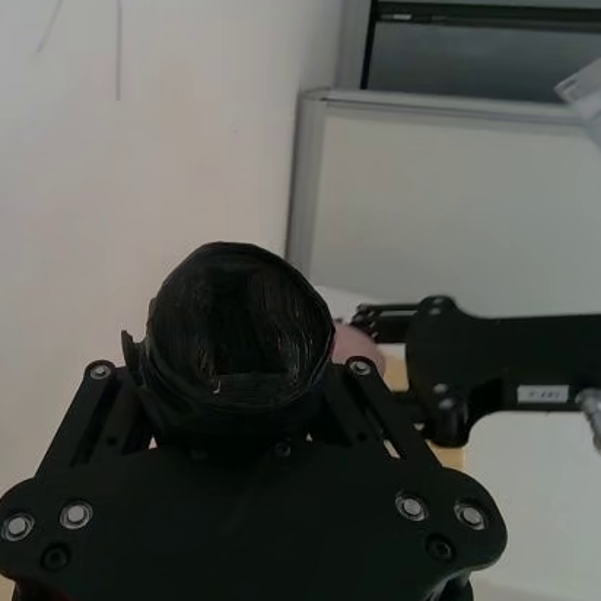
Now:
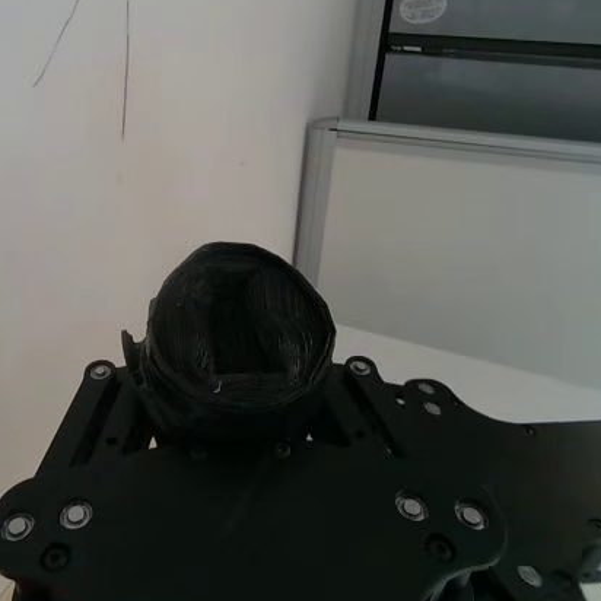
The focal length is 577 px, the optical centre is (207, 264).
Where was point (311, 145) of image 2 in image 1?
[303, 114]
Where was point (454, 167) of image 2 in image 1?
[443, 133]
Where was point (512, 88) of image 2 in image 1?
[502, 54]
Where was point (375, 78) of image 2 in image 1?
[366, 46]
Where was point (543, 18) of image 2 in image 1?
out of view
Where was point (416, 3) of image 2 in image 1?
out of view
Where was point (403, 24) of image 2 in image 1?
out of view
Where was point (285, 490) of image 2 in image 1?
on the gripper
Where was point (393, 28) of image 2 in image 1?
out of view
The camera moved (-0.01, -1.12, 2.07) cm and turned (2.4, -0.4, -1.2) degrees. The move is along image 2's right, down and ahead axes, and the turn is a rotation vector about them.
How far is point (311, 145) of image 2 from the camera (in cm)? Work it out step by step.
In image 1: (303, 114)
Lens distortion: small
Corrected for the turn = (303, 114) rotated by (-2.4, 0.4, 1.2) degrees = (309, 141)
Disparity in y = 141 - 145 = -4 px, too small to triangulate
Depth by eye ~ 99.7 cm
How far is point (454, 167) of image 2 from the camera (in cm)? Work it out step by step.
In image 1: (443, 133)
Lens distortion: small
Corrected for the turn = (443, 133) rotated by (-2.4, 0.4, 1.2) degrees = (448, 163)
Disparity in x = 448 - 454 = -6 px, too small to triangulate
Depth by eye ~ 92.3 cm
